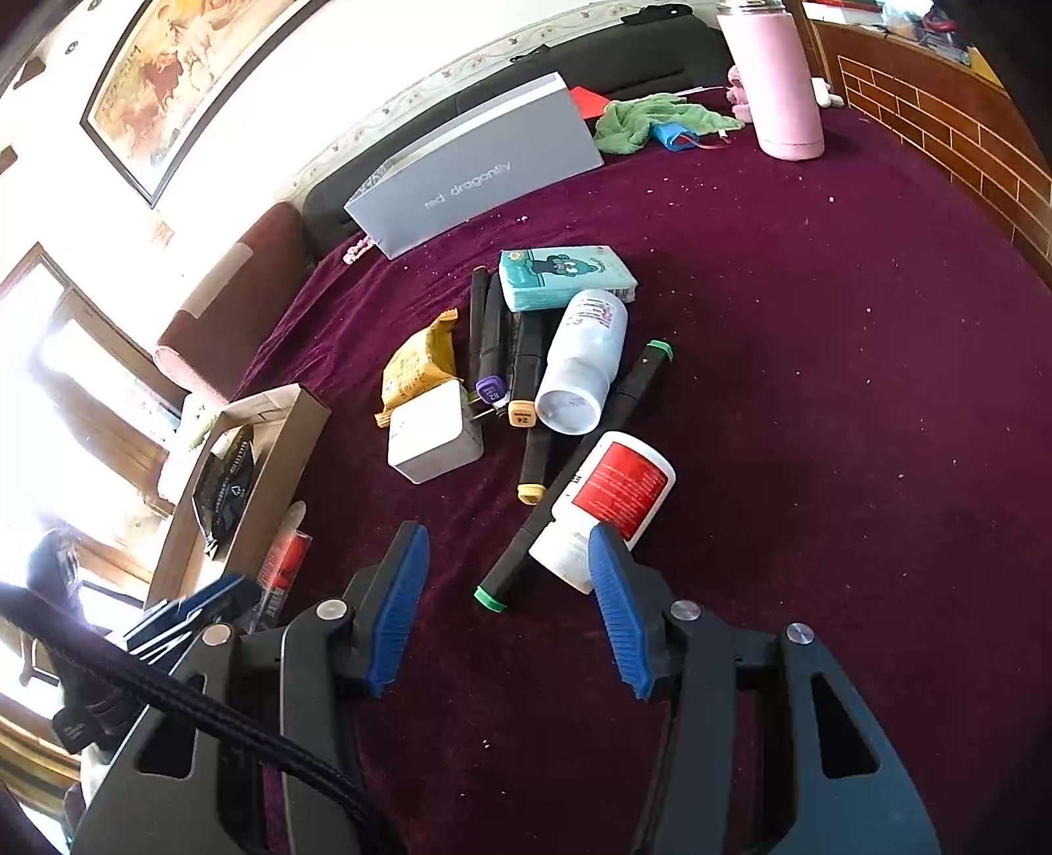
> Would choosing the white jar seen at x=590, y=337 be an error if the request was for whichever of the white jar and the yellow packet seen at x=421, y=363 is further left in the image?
Yes.
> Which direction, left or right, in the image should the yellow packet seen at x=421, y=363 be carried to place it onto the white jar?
Right.
